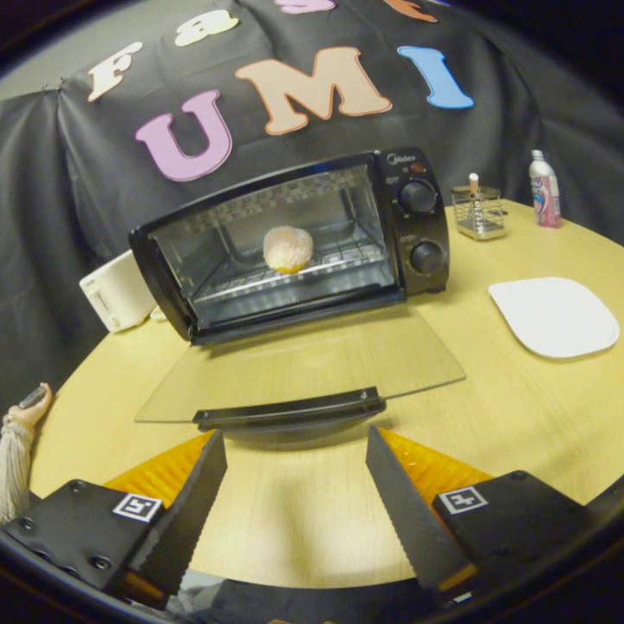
In this picture, how far from the camera is the black toaster oven at <420, 225> in centimetres? Use a full sentence.
=> The z-distance from the camera to the black toaster oven at <420, 225> is 25.8cm.
In this picture, how far from the camera is the round pale bun at <288, 249> in centimetres? Use a full sentence.
=> The z-distance from the camera to the round pale bun at <288, 249> is 31.1cm.
In this picture, how far from the camera is the white appliance at <117, 290> in centimetres? Use a full sentence.
=> The z-distance from the camera to the white appliance at <117, 290> is 51.6cm.
Is the round pale bun at <288, 249> small enough across to fit a 11cm opening?
=> yep
